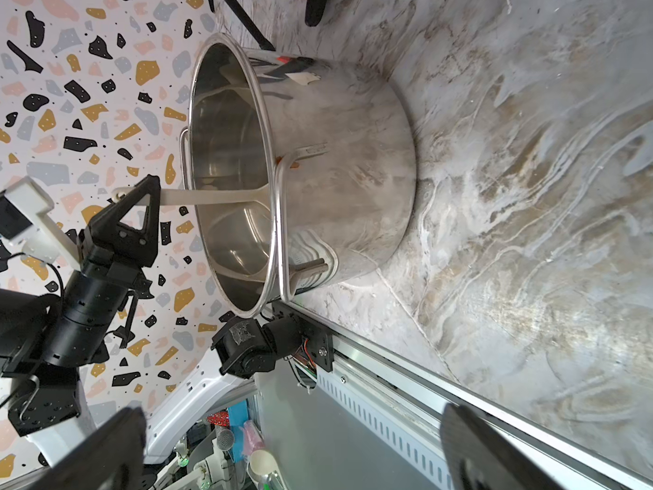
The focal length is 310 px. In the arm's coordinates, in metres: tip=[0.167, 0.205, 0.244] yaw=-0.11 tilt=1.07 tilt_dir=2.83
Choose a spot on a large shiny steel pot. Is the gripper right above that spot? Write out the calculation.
Large shiny steel pot: at (298, 124)
Spot straight below the gripper: (609, 276)
Gap right in the image ≈ -0.158 m
Gap up in the image ≈ 0.088 m
Image right, in the arm's axes = (cos(yaw), sin(yaw)) = (cos(-0.11), sin(-0.11)) = (0.994, -0.110)
Image up, in the arm's axes = (-sin(yaw), cos(yaw)) = (0.110, 0.994)
Move = gap right × image right + gap up × image up = -0.158 × (0.994, -0.110) + 0.088 × (0.110, 0.994) = (-0.147, 0.105) m
Goal = tip + move = (0.167, 0.205) + (-0.147, 0.105) = (0.020, 0.310) m
Length of the move = √((-0.147)² + 0.105²) = 0.181 m
Lined up (within 0.02 m)? 0.181 ≥ 0.02, so no
